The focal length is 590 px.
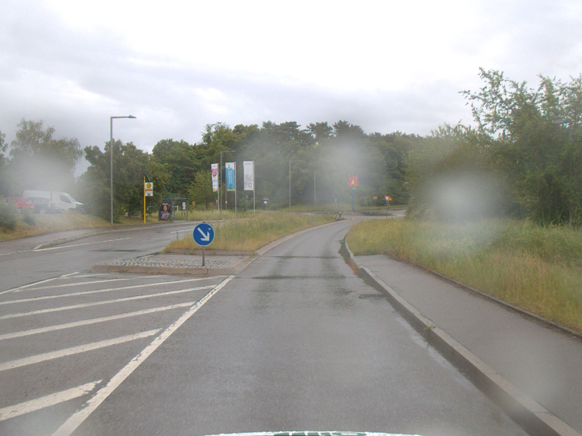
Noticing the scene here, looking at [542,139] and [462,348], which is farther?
[542,139]

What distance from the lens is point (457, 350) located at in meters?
6.57

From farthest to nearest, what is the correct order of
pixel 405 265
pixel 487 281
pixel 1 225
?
pixel 1 225 → pixel 405 265 → pixel 487 281

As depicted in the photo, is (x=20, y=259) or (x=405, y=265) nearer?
(x=405, y=265)

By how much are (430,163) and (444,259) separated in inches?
1011

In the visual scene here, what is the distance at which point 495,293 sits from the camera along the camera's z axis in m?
9.91

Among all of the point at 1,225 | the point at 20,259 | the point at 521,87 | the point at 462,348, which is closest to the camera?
the point at 462,348

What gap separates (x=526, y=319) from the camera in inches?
311

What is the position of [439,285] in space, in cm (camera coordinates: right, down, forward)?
(293, 127, 1157)

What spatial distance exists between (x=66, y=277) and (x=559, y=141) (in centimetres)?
2137

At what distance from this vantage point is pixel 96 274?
1419 cm

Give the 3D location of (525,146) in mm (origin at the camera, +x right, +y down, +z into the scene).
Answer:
(9866, -2884, 24690)

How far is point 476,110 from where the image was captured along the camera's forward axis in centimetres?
2777

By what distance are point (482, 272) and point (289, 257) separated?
5990 millimetres

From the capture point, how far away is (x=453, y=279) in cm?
1236

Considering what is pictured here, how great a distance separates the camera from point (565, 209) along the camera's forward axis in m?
24.8

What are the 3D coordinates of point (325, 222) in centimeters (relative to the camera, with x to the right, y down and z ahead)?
(380, 50, 6447)

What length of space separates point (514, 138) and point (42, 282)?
21.6 metres

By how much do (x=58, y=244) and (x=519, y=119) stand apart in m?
21.0

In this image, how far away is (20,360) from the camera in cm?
588

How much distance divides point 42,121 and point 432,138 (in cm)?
5576

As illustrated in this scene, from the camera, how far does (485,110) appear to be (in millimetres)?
27061

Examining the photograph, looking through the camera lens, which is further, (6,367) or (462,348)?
(462,348)
